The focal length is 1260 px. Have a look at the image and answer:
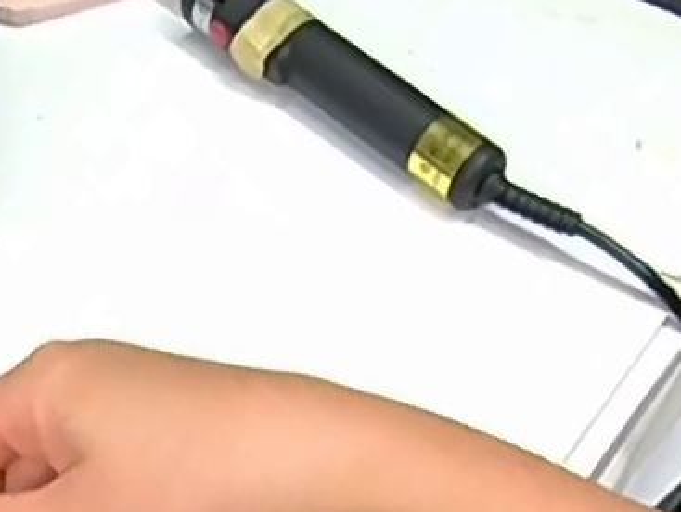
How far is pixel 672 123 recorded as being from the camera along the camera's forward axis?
0.552 m

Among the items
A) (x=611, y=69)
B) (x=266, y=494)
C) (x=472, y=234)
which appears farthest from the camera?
(x=611, y=69)

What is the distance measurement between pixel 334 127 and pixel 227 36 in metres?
0.063

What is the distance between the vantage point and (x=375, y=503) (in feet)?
1.058

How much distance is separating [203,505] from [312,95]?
9.49 inches

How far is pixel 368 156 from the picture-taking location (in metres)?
0.516

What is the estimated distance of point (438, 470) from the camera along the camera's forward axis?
0.324m

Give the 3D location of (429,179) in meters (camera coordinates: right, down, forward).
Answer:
(0.035, -0.031, 0.501)

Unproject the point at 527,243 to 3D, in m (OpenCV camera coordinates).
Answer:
(0.073, -0.005, 0.499)

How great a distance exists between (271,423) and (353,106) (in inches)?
8.65

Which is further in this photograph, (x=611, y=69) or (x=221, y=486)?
(x=611, y=69)

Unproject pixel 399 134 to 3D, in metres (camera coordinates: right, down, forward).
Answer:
(0.024, -0.049, 0.510)

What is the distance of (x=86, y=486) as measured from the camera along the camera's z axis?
13.04 inches

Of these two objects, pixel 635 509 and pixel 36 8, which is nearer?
pixel 635 509

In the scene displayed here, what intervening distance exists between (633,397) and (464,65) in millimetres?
167

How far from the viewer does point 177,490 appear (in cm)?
32.5

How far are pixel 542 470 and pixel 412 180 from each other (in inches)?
7.44

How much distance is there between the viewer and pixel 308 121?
531mm

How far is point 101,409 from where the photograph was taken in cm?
33.3

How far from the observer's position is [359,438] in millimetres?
326

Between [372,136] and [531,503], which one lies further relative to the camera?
[372,136]

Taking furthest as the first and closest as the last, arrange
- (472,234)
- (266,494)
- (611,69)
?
(611,69)
(472,234)
(266,494)

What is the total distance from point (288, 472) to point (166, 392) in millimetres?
40
